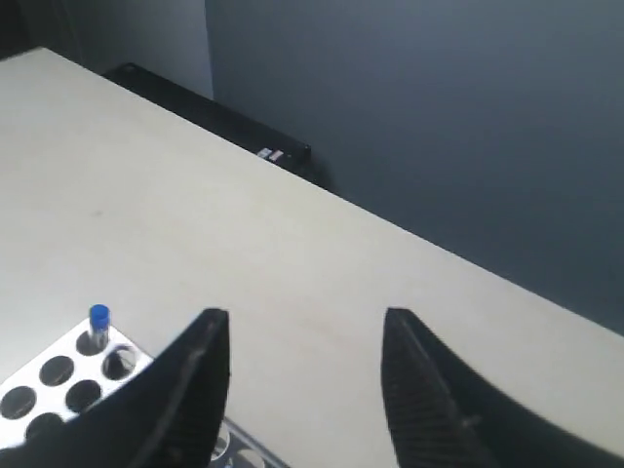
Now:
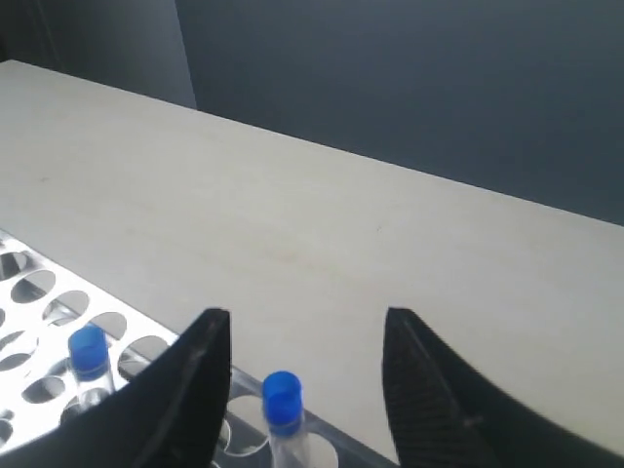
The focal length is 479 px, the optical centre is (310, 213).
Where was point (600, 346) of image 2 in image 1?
hidden
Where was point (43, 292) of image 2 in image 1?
hidden
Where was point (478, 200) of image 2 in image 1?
[482, 285]
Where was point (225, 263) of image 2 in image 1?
[267, 331]
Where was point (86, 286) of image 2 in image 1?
hidden
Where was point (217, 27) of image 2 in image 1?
[247, 33]
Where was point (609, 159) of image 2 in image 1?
[598, 228]
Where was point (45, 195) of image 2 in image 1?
[102, 235]
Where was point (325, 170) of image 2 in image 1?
[351, 234]
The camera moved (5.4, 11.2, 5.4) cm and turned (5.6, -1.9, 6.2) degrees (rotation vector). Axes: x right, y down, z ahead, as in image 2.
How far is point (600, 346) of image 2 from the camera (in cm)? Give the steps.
Match in image 1: hidden, so can't triangulate
Depth ≈ 29.5 cm
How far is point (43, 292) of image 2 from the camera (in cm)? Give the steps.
Match in image 1: hidden, so can't triangulate
Depth ≈ 23.3 cm
